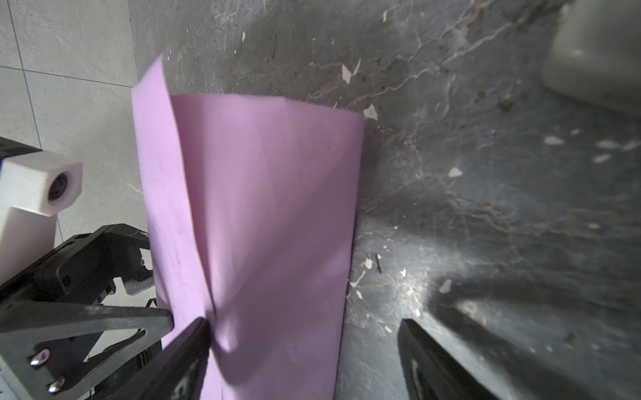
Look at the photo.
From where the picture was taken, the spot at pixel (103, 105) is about 53.6 centimetres away.
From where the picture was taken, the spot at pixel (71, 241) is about 19.0 centimetres away.
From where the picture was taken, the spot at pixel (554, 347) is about 7.4 centimetres away.
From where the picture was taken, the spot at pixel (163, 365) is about 6.8 centimetres away.
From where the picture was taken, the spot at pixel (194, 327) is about 8.6 centimetres away.
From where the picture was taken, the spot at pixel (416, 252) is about 10.2 centimetres away.
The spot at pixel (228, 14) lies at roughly 18.8 centimetres from the camera.
